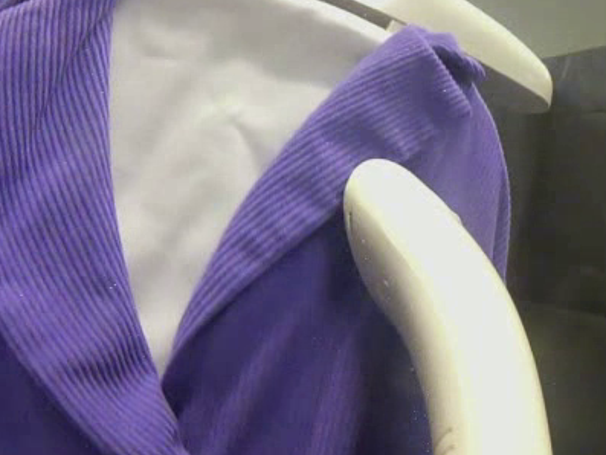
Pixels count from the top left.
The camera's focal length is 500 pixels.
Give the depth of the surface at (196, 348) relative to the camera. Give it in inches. 7.5 inches.
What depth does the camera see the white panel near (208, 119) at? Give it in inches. 8.7 inches.
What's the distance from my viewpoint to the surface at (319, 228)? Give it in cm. 21.0 centimetres.
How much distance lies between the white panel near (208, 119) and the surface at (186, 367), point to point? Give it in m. 0.119 metres.
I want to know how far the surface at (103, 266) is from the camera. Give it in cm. 18.3 centimetres.
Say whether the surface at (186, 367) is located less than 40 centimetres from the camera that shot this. Yep.
